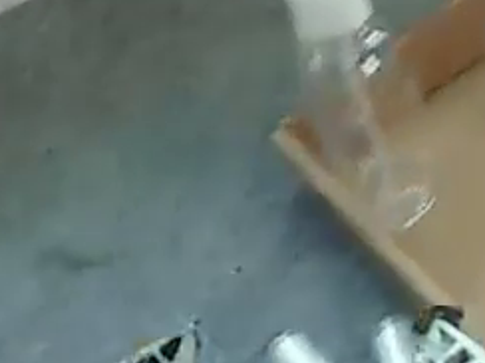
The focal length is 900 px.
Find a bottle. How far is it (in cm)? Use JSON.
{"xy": [358, 90], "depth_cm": 29.8}
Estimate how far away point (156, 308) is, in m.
0.370
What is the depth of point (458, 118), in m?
0.369
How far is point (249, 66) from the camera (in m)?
0.421
